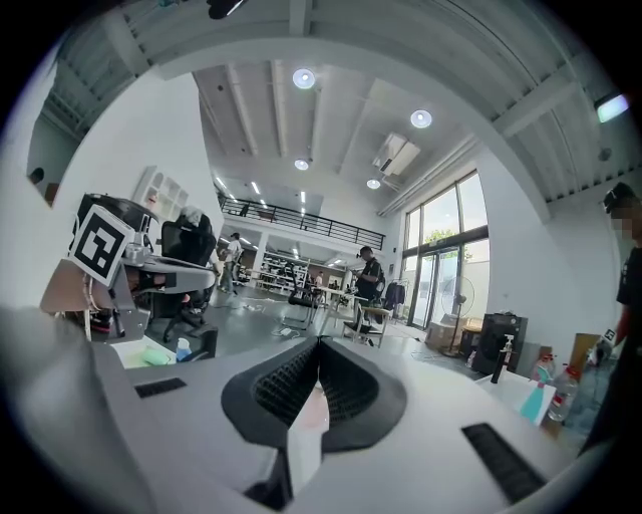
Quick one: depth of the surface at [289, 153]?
610.6 cm
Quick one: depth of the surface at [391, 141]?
365.3 cm
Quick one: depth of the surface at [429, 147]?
374.2 cm
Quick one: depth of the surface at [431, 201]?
473.6 cm
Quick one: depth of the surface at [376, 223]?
704.0 cm
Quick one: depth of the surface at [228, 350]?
115.4 cm
